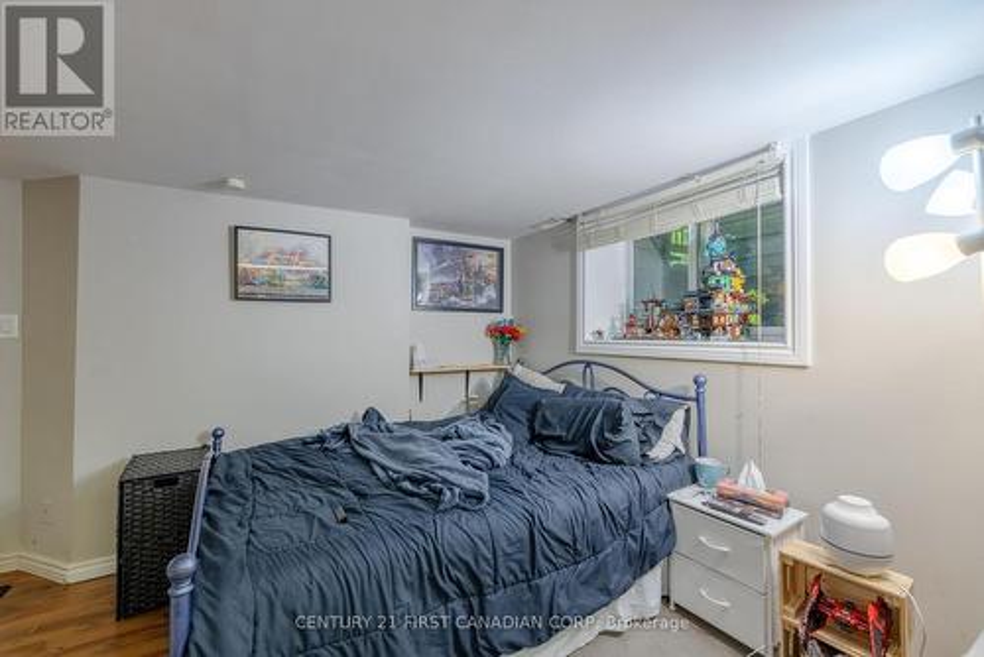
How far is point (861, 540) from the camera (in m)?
1.492
